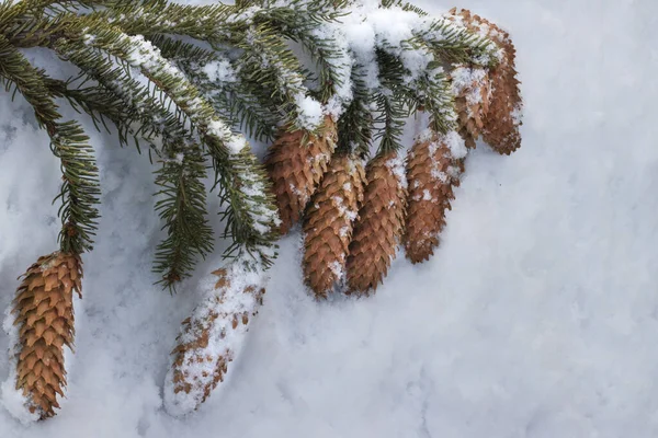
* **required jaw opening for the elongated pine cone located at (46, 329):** 4 centimetres.
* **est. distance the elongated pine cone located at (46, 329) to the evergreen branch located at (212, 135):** 18 centimetres.
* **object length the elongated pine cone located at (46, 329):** 12 centimetres.
